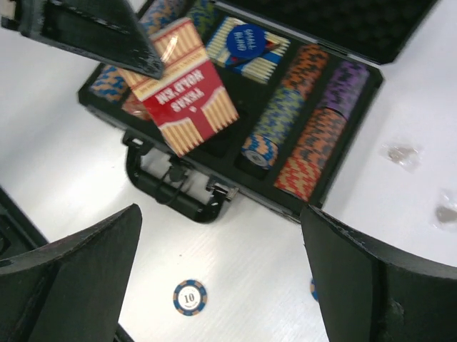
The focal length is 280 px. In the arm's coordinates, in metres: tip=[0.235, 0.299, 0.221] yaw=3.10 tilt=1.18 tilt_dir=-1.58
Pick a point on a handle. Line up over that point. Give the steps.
Handle: at (170, 196)
Going straight down, the gripper lands at: (236, 240)
Error right in the image: about -0.080 m
Error up in the image: about 0.052 m
Image right, in the arm's axes = (cos(yaw), sin(yaw)) = (cos(3.10), sin(3.10)) = (-0.999, 0.042)
Image up, in the arm's axes = (-sin(yaw), cos(yaw)) = (-0.042, -0.999)
Move = error right * image right + error up * image up = -0.080 * (-0.999, 0.042) + 0.052 * (-0.042, -0.999) = (0.078, -0.055) m
New position = tip + move = (0.235, 0.299) + (0.078, -0.055) = (0.313, 0.244) m
Length of the move = sqrt(0.078^2 + (-0.055)^2) = 0.095 m
Lined up to begin with (within 0.02 m)? 0.095 >= 0.02, so no
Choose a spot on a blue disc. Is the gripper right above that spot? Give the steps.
Blue disc: at (246, 40)
Going straight down, the gripper lands at: (236, 240)
Error right in the image: about 0.018 m
Error up in the image: about 0.225 m
Image right, in the arm's axes = (cos(yaw), sin(yaw)) = (cos(3.10), sin(3.10)) = (-0.999, 0.042)
Image up, in the arm's axes = (-sin(yaw), cos(yaw)) = (-0.042, -0.999)
Move = error right * image right + error up * image up = 0.018 * (-0.999, 0.042) + 0.225 * (-0.042, -0.999) = (-0.027, -0.224) m
New position = tip + move = (0.235, 0.299) + (-0.027, -0.224) = (0.208, 0.075) m
Length of the move = sqrt((-0.027)^2 + (-0.224)^2) = 0.226 m
Lined up (within 0.02 m)? 0.226 >= 0.02, so no
